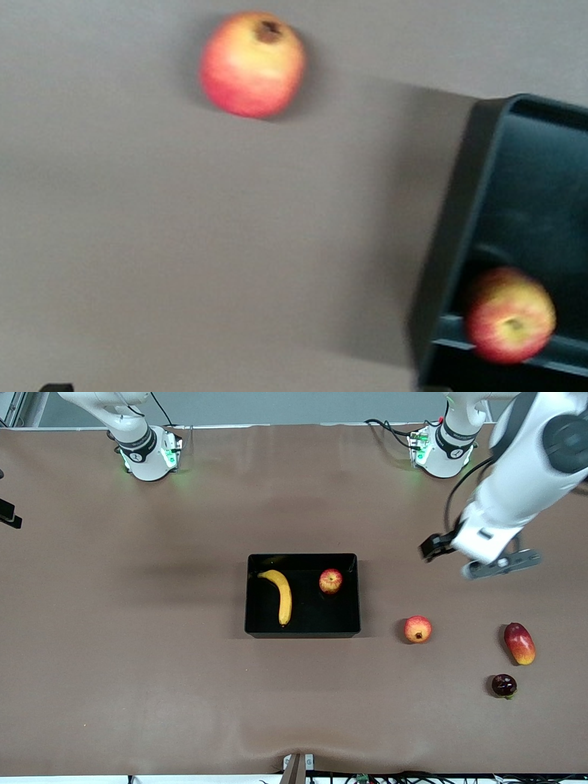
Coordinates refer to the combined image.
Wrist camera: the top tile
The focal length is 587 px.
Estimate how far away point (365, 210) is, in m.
0.51
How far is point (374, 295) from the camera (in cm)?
52.9
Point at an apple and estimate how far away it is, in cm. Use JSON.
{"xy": [512, 314], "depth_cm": 45.8}
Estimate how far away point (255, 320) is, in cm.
53.8
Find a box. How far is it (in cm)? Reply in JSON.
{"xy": [459, 222], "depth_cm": 43.0}
